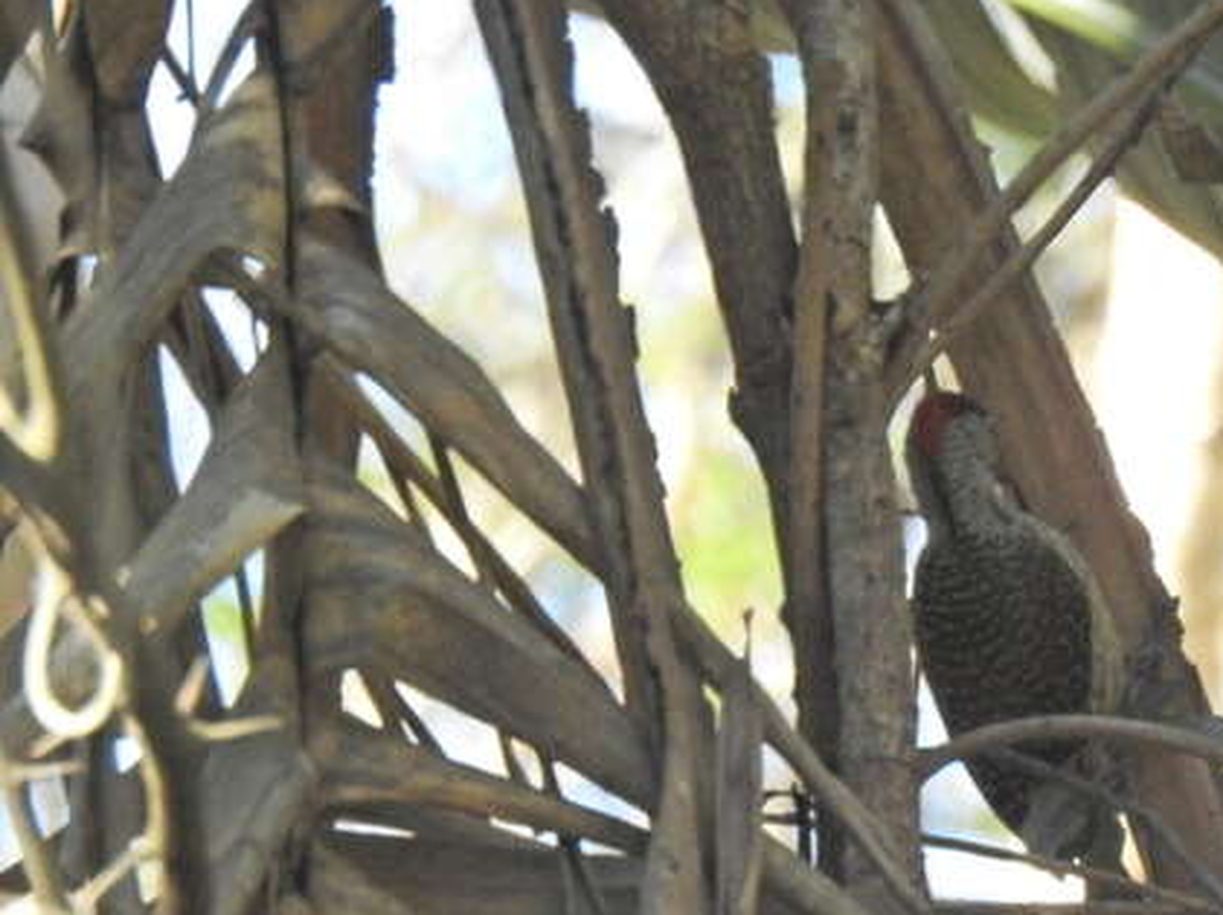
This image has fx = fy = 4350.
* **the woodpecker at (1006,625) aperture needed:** 7 centimetres
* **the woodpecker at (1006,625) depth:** 171 centimetres
